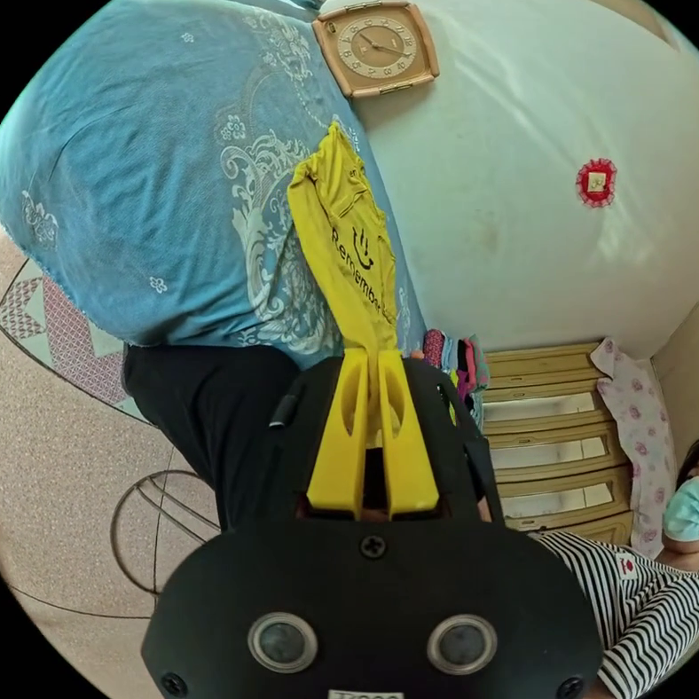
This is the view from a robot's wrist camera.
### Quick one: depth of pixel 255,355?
That's 39.2 centimetres.

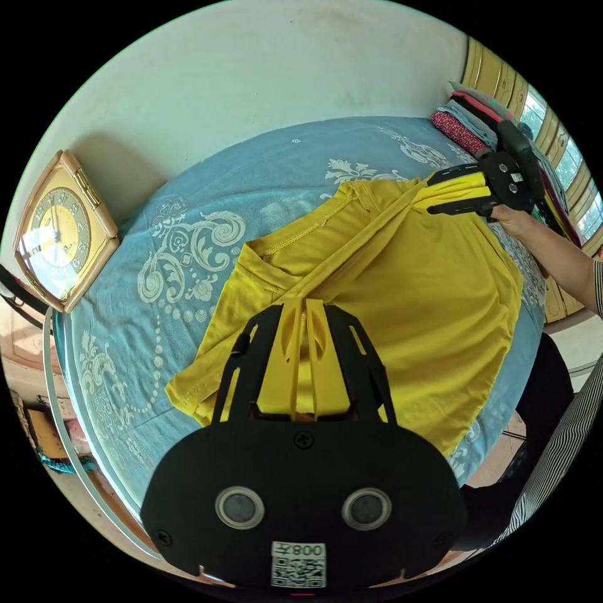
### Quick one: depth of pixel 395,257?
That's 29.2 centimetres.

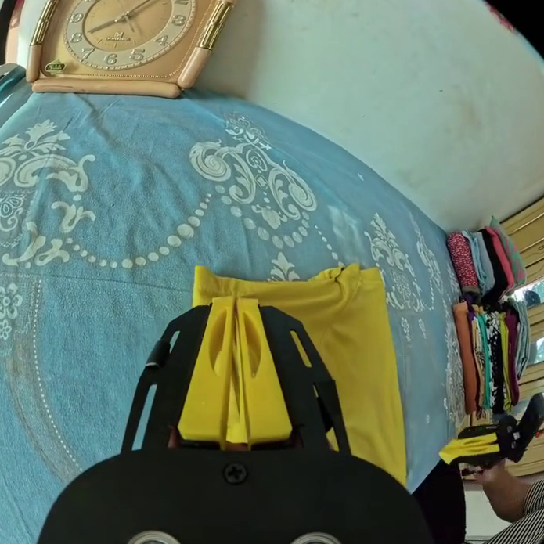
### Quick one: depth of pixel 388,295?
That's 54.0 centimetres.

